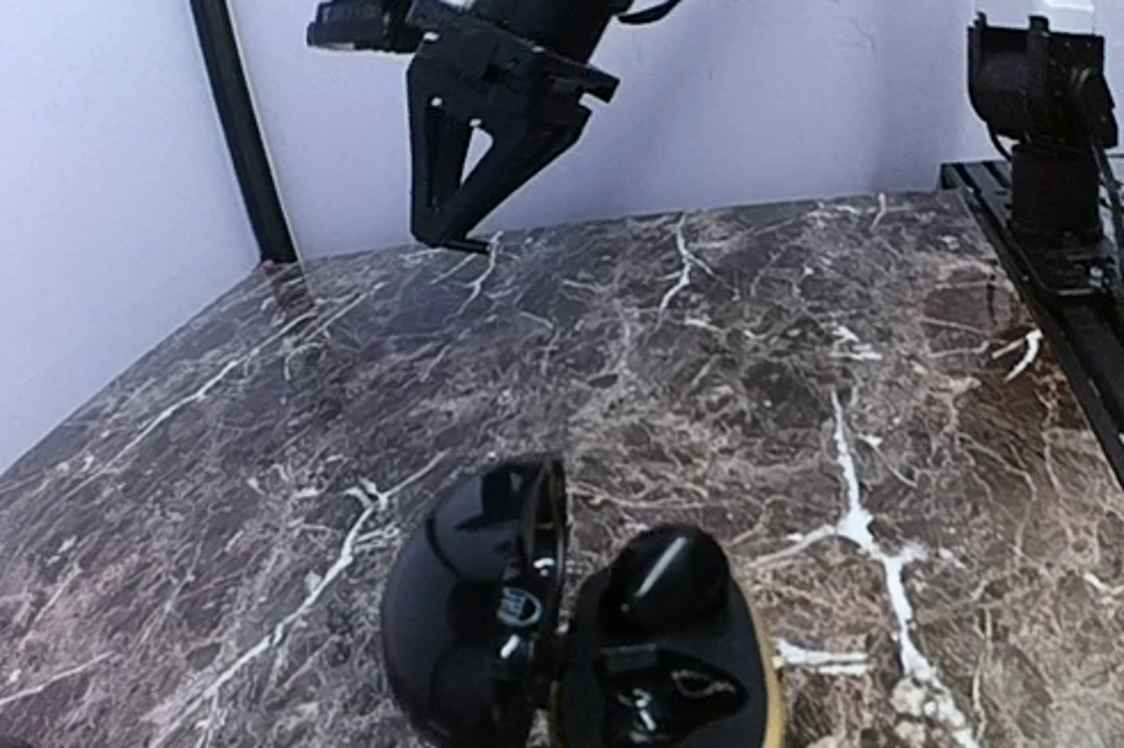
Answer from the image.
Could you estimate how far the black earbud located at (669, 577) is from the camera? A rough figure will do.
approximately 0.09 meters

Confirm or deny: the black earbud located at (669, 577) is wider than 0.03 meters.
no

